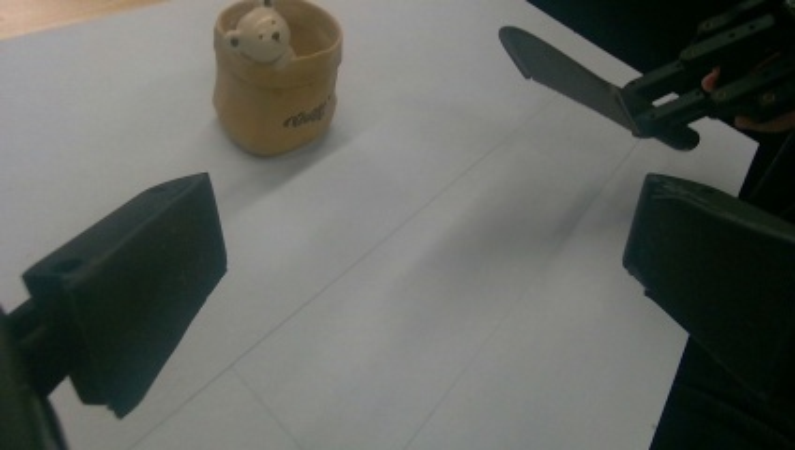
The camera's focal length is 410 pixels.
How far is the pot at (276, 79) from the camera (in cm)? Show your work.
Real size ≈ 7.5 cm
Edge pixels: (217, 76), (337, 80)
Apparent size = sqrt((337 - 217)^2 + (80 - 76)^2) = 120 px
Depth = focal length * real size / apparent size = 410 * 7.5 / 120 = 25.6 cm
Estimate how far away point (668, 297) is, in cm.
7.9
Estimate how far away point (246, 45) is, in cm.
21.3
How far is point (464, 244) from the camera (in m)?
0.289
